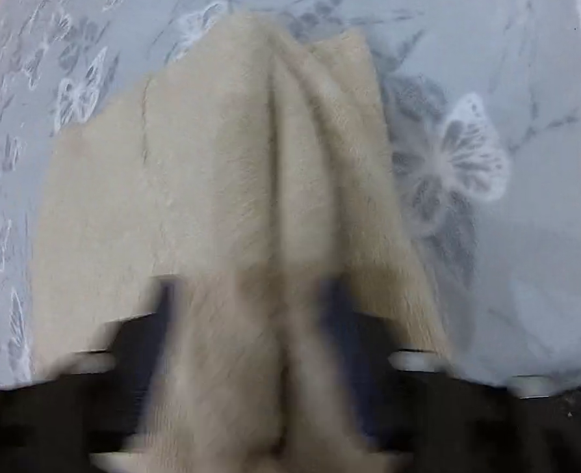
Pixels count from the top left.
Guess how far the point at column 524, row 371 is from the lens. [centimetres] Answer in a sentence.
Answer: Seen from the camera, the point at column 524, row 371 lies at a depth of 14.9 centimetres.
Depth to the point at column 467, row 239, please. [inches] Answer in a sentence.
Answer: The point at column 467, row 239 is at a depth of 6.7 inches.
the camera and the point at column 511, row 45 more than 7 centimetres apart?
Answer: Yep.
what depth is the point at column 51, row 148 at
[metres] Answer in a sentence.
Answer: The distance between the lens and the point at column 51, row 148 is 0.403 metres.
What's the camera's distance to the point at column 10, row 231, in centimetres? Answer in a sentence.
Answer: In camera coordinates, the point at column 10, row 231 has a depth of 44.1 centimetres.
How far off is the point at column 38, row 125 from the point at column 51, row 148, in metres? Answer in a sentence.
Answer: The Euclidean distance from the point at column 51, row 148 to the point at column 38, row 125 measures 0.075 metres.
